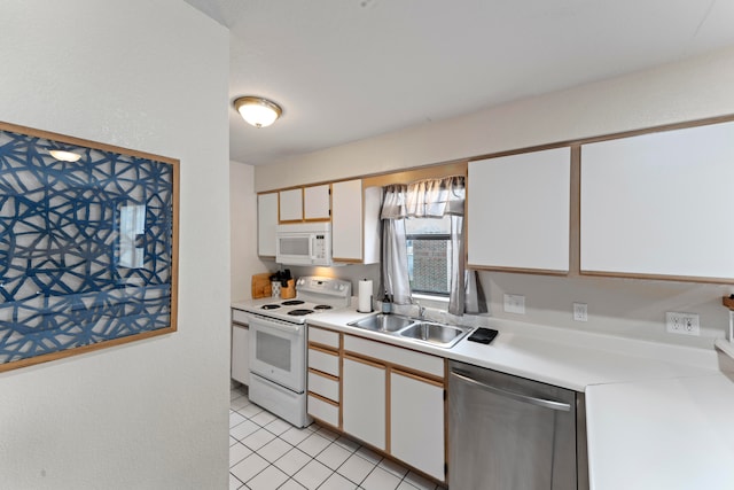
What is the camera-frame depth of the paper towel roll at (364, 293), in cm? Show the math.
Edges: (365, 278), (365, 313)
Actual size parallel to the image plane ~ 31.3 cm
Size in pixels = 313 - 278 = 35 px
Focal length ~ 290 px
Depth = focal length * actual size / size in pixels = 290 * 31.3 / 35 = 259.3 cm
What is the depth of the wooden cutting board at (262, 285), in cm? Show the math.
Edges: (260, 272), (260, 298)
Actual size parallel to the image plane ~ 30.0 cm
Size in pixels = 298 - 272 = 26 px
Depth = focal length * actual size / size in pixels = 290 * 30.0 / 26 = 334.6 cm
